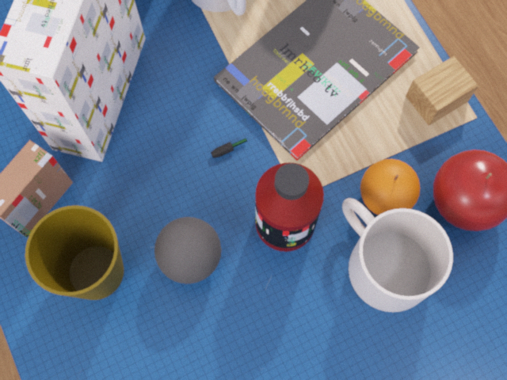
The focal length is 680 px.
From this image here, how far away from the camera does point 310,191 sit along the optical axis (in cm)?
61.0

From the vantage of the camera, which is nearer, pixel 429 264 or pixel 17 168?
pixel 17 168

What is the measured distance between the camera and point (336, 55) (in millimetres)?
772

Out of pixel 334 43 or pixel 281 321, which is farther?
pixel 334 43

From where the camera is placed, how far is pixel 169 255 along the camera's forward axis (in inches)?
25.50

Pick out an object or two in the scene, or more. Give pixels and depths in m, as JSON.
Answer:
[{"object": "cup", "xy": [75, 253], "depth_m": 0.702}, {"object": "plug", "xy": [226, 149], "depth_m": 0.737}]

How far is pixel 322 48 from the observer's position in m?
0.78

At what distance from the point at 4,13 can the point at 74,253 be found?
1.034ft

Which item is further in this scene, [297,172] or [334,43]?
[334,43]

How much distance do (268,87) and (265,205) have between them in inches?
7.52

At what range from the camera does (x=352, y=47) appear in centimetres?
77.5

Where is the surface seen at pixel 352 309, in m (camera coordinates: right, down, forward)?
(0.102, 0.123, 0.691)

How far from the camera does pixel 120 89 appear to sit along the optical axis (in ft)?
2.44

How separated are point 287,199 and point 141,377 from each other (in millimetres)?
238

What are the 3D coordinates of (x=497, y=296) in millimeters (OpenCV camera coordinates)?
(251, 109, 695)

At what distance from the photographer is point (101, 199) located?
28.73 inches

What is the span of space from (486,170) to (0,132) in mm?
520

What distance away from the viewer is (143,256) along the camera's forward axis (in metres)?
0.71
